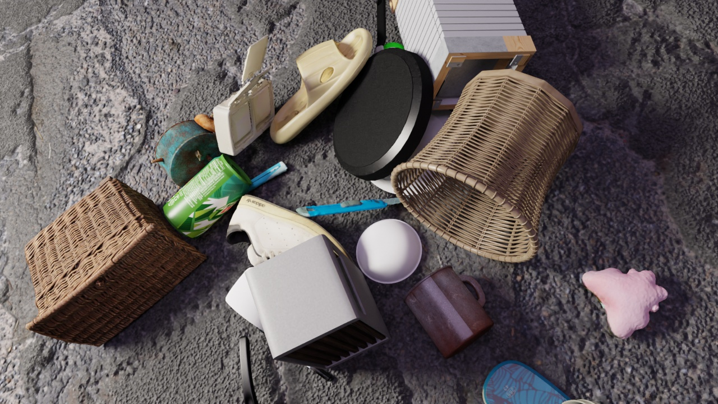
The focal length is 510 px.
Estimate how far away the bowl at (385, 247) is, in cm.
83.2
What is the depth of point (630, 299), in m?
0.695
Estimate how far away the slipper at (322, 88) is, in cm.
91.1
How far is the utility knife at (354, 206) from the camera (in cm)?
84.2
